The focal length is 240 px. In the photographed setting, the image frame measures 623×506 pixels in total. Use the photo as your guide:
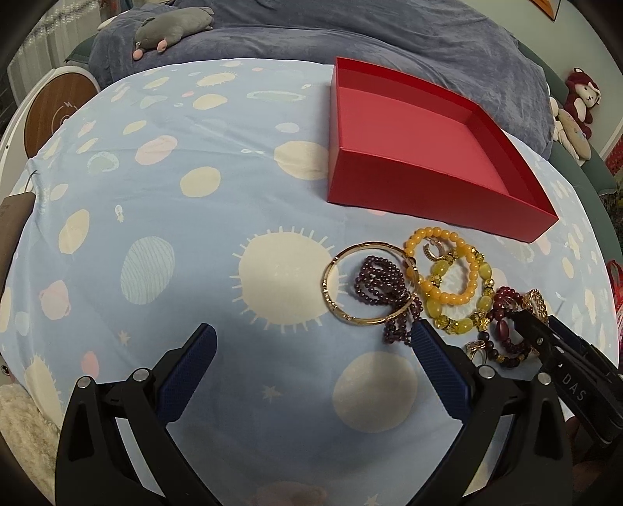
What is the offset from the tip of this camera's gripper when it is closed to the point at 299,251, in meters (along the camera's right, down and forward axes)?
(-0.008, -0.036, 0.021)

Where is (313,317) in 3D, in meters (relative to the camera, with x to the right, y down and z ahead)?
(0.001, 0.036, 0.132)

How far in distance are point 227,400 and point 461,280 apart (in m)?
0.18

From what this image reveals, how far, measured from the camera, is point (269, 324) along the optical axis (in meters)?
0.13

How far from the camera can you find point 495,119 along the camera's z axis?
65.1cm

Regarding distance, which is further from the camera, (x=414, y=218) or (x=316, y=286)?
(x=414, y=218)

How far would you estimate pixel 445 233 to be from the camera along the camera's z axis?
0.16 meters

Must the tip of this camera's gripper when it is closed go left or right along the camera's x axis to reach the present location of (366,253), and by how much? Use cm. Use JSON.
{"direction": "right", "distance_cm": 3.6}

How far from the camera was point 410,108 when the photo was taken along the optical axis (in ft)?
0.94

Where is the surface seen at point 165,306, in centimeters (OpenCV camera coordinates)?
(-8.8, 3.2, 12.2)

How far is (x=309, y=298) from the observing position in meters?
0.14

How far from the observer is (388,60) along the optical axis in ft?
2.02

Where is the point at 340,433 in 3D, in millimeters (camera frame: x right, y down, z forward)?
(15, 97, 101)

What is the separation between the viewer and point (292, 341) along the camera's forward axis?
0.12m

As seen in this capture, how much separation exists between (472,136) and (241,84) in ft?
1.18

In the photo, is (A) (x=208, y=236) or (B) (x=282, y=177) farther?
(B) (x=282, y=177)

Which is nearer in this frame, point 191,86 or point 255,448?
point 255,448

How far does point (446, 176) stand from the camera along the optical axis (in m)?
0.14

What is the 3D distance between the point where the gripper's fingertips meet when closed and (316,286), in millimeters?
19

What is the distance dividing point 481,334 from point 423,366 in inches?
3.21

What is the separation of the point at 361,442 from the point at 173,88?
46.8 centimetres

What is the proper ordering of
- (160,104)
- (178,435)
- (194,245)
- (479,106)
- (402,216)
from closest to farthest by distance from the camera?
(178,435), (194,245), (402,216), (160,104), (479,106)

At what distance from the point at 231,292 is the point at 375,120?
244 mm

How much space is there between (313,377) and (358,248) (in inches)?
3.38

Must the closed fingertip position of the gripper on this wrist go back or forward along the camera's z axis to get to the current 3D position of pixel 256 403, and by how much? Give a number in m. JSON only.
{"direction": "back", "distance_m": 0.026}

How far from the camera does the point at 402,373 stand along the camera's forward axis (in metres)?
0.12

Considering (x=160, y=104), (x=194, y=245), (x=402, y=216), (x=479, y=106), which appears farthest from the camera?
(x=479, y=106)
